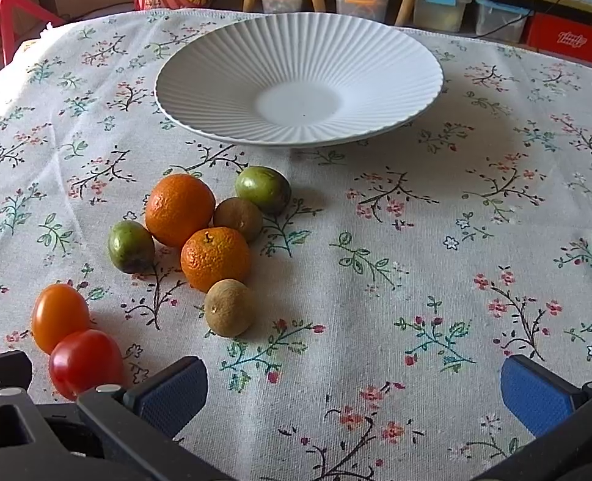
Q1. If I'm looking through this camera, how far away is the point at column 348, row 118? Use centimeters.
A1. 30.5 centimetres

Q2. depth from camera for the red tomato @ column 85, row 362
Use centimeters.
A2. 18.3 centimetres

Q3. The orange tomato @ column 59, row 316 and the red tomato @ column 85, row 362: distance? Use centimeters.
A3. 3.3 centimetres

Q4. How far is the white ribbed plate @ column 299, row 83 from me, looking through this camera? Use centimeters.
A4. 36.1 centimetres

